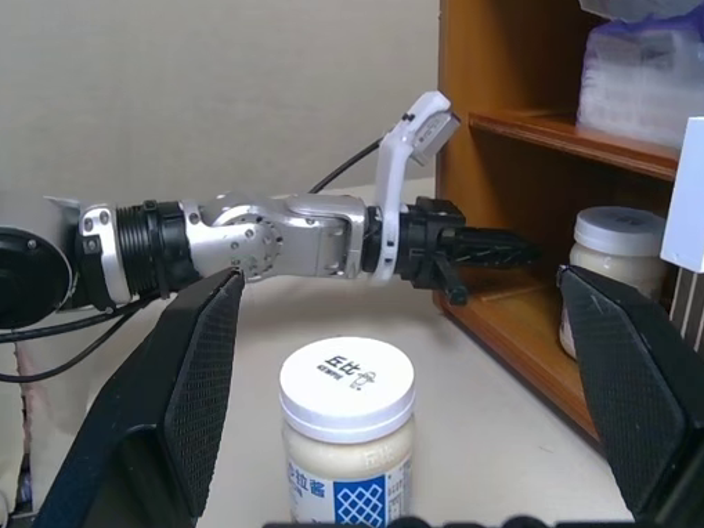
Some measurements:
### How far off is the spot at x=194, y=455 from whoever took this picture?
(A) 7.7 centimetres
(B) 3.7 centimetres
(A) 7.7 centimetres

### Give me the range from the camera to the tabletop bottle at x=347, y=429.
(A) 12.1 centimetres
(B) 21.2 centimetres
(B) 21.2 centimetres

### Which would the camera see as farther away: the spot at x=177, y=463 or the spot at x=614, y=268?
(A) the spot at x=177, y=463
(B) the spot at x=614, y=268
(B) the spot at x=614, y=268

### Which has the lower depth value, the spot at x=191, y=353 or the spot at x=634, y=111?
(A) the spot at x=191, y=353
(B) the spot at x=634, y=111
(A) the spot at x=191, y=353

